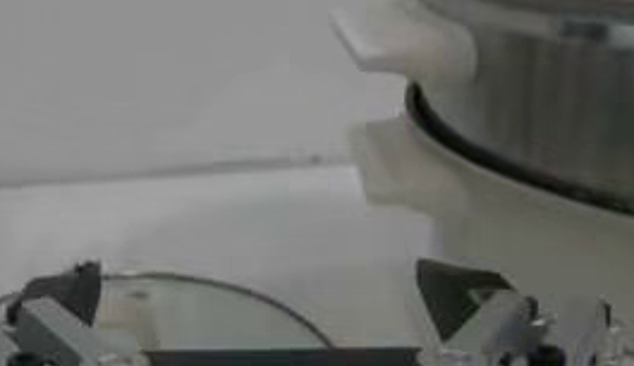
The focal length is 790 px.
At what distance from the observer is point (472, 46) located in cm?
30.0

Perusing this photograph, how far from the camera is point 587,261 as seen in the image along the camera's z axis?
290mm

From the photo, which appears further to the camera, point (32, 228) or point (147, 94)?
point (147, 94)

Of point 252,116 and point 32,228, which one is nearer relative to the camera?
point 32,228

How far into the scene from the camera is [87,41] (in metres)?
0.647

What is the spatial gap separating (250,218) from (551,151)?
357 mm

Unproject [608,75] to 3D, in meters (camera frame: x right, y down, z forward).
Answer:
(0.091, -0.035, 0.258)

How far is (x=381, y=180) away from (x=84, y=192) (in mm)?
384

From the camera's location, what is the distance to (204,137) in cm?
69.2

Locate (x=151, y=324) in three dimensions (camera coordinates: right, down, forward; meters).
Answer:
(-0.102, 0.085, 0.482)

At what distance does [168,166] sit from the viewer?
698 mm

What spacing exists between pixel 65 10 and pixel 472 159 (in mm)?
441

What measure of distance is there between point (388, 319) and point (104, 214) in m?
0.254

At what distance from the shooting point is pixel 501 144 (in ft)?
0.991

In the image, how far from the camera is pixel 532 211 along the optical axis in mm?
298

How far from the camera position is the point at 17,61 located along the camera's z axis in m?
0.648

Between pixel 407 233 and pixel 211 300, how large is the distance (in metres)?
0.161

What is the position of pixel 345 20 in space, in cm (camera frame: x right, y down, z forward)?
(1.2, -7.2, 34.8)

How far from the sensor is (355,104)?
69.3 centimetres

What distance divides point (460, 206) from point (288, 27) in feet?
1.204
